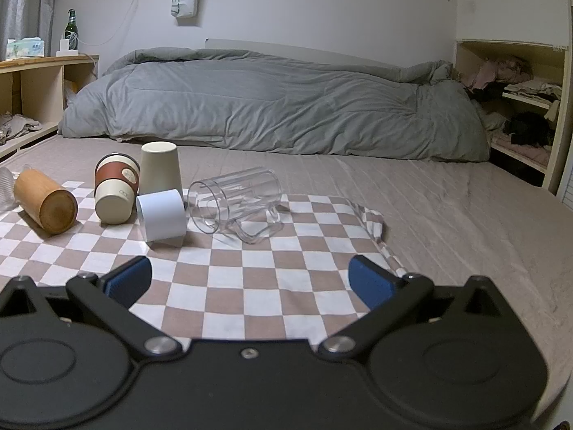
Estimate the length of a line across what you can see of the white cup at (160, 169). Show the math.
Actual size: about 6.0 cm
Edges: (140, 168), (179, 170)
Apparent size = sqrt((179 - 140)^2 + (170 - 168)^2) = 39 px
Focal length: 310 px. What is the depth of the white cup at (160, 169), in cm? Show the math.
Depth = focal length * actual size / apparent size = 310 * 6.0 / 39 = 47.7 cm
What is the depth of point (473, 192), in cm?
82.6
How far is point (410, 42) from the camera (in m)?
1.35
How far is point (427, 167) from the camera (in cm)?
103.7
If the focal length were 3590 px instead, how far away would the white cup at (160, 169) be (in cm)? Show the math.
Depth = focal length * actual size / apparent size = 3590 * 6.0 / 39 = 552.3 cm
